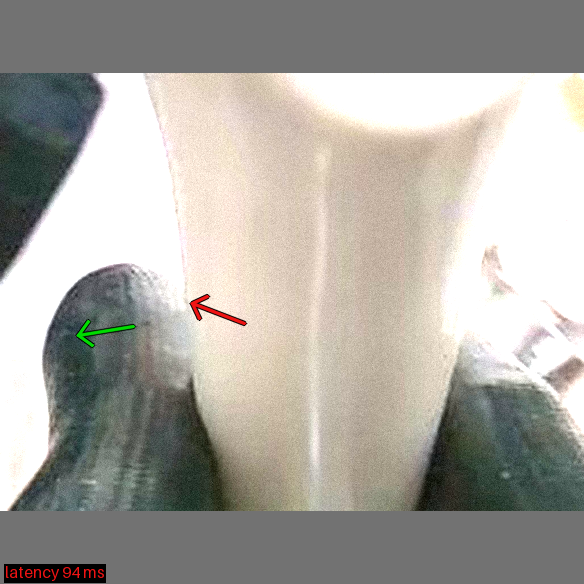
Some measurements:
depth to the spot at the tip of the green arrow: 8.4cm
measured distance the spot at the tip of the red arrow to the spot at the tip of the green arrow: 1.9cm
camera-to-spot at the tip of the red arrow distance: 7.0cm
